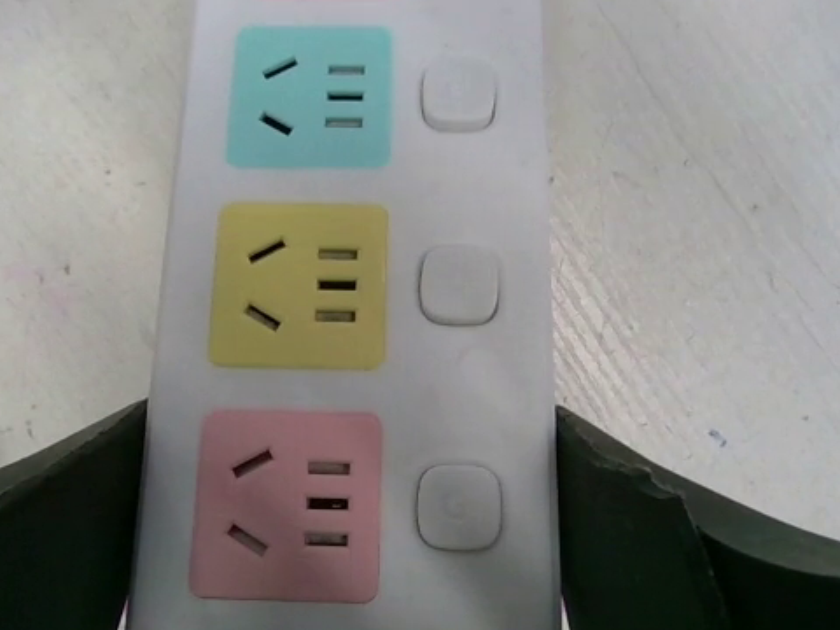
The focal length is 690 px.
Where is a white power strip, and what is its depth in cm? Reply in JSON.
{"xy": [349, 595], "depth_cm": 11.9}
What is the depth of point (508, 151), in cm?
13.2
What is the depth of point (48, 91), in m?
0.219
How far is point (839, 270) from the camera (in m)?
0.207
